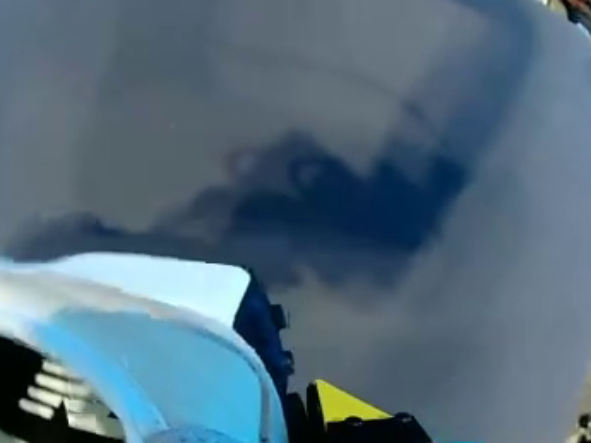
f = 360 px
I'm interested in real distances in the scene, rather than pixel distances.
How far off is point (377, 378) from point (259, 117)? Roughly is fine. 30 centimetres.
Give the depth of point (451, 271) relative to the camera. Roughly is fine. 37 centimetres.
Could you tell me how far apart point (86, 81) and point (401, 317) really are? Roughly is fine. 43 centimetres.
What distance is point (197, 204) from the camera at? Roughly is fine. 34 centimetres.
